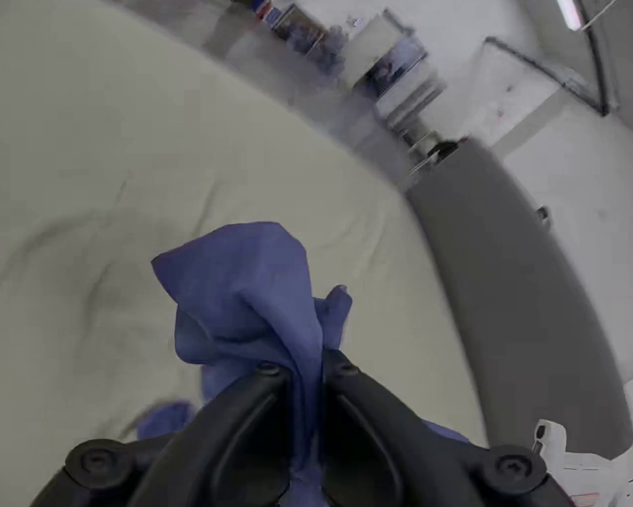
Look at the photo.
| the point at (382,205) depth (from camera) | 116.5 cm |
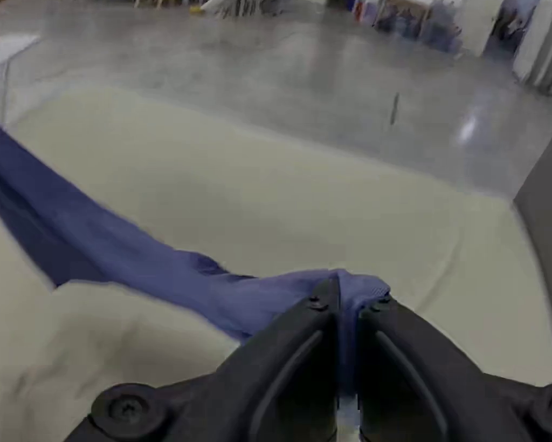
| the point at (304,102) depth (from camera) | 225.7 cm |
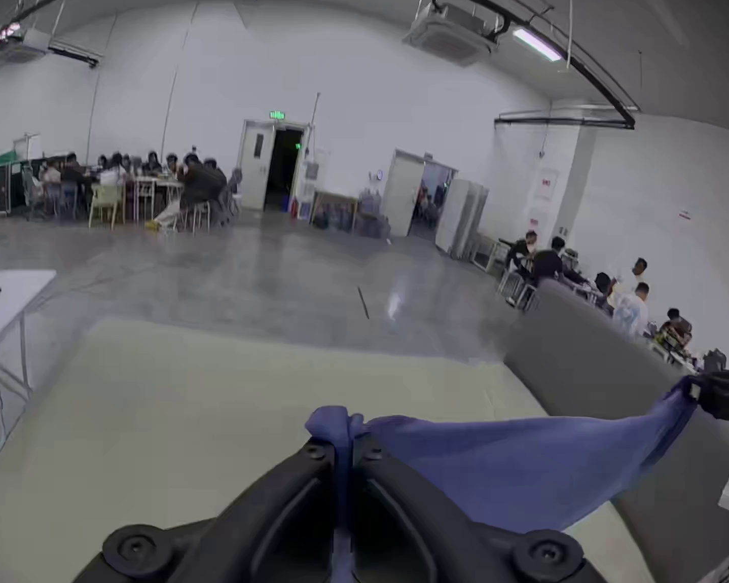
| the point at (234,216) depth (from camera) | 543.3 cm |
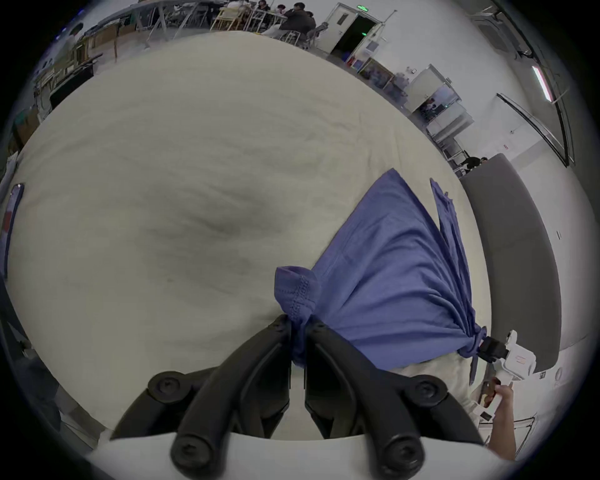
| the point at (288,171) depth (from camera) | 21.5 cm |
